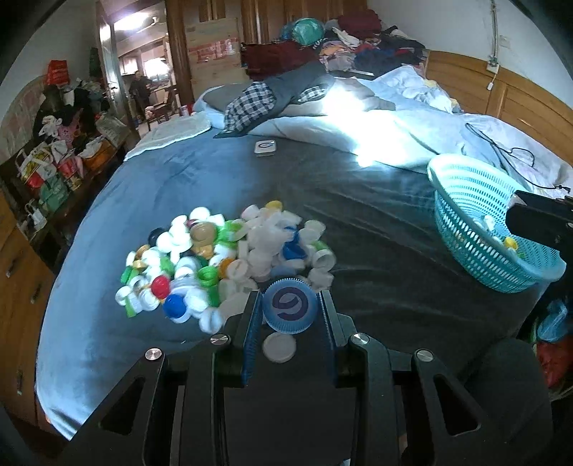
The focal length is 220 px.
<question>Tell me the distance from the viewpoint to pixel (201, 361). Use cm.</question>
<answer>About 6 centimetres.</answer>
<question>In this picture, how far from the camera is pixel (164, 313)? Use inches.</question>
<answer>About 10 inches.</answer>
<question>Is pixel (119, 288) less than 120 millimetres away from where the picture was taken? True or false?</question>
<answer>False.</answer>
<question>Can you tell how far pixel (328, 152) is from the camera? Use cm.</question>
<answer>About 57 centimetres.</answer>
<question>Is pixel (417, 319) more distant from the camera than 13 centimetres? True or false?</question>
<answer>True.</answer>
